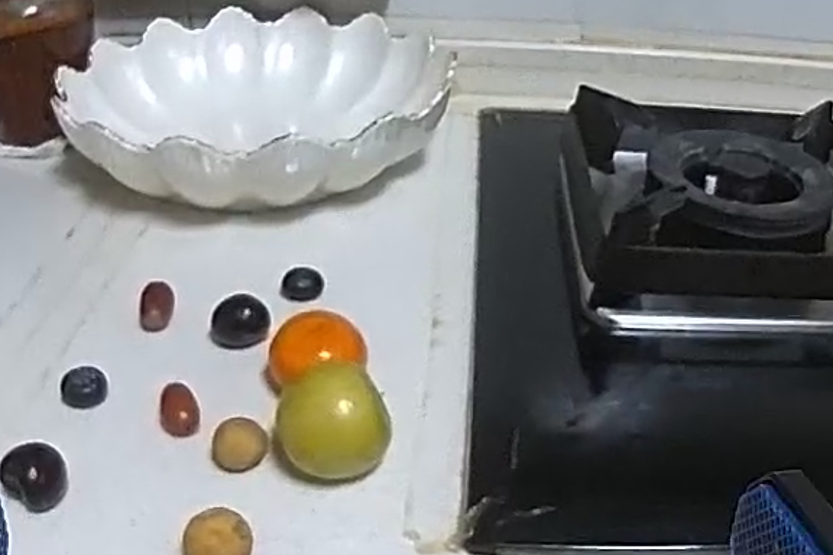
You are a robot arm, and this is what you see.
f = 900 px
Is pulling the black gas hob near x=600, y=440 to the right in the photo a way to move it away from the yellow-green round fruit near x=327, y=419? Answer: yes
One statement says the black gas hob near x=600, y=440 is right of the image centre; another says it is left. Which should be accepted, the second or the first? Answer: the first
